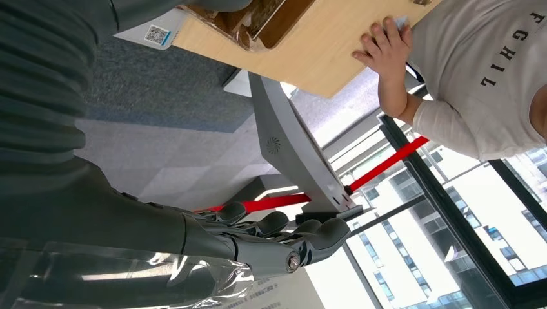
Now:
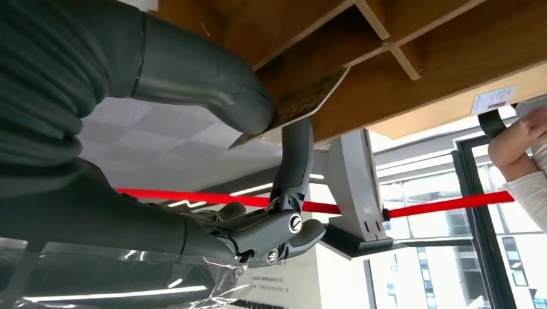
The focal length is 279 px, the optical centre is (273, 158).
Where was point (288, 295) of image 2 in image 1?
out of view
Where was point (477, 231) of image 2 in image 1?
[423, 182]
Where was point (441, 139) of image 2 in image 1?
[368, 119]
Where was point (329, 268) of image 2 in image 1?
[318, 271]
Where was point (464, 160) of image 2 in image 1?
[392, 132]
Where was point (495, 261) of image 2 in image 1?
[447, 206]
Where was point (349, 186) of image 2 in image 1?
[308, 171]
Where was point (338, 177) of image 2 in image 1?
[296, 167]
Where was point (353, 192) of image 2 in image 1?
[313, 176]
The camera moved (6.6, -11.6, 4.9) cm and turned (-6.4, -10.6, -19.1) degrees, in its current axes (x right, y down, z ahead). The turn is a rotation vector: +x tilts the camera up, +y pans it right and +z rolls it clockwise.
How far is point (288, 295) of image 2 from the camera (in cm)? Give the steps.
In image 1: out of view, so can't triangulate
Depth by eye ≈ 338.0 cm
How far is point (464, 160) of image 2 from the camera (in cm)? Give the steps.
In image 1: (392, 132)
Lens distortion: small
Corrected for the turn = (392, 132) rotated by (6.4, 10.6, 19.1) degrees = (467, 151)
Shift in y = 151 - 160 = -9 px, too small to triangulate
Depth by eye ≈ 327.4 cm
